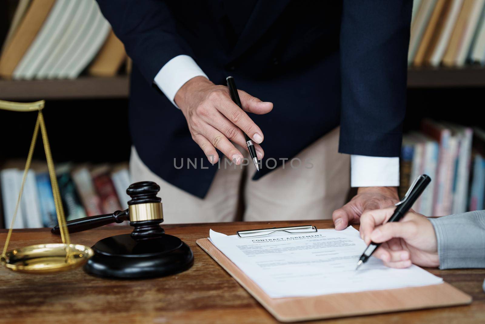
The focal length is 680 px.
Prompt: What is the depth value of the contract agreement document in mm?
Response: Depth: 810 mm.

Prompt: For the beige trousers and the black fountain pen located at (x=400, y=211), which is farther from the camera?
Response: Farther: the beige trousers

Prompt: What does the book located at (x=442, y=165) measure lengthwise in mm?
Response: It's 225 mm long.

Prompt: What's the overall length of the black fountain pen located at (x=400, y=211) in mm?
Response: My estimate is 144 mm.

Prompt: In three-dimensional space, how far apart are the beige trousers located at (x=263, y=194) and the black fountain pen located at (x=400, y=211) in mm?
Response: approx 564 mm

Prompt: Does a 30 mm opening suffice to grasp the black fountain pen located at (x=400, y=211) across its width? (yes/no)
Response: Yes

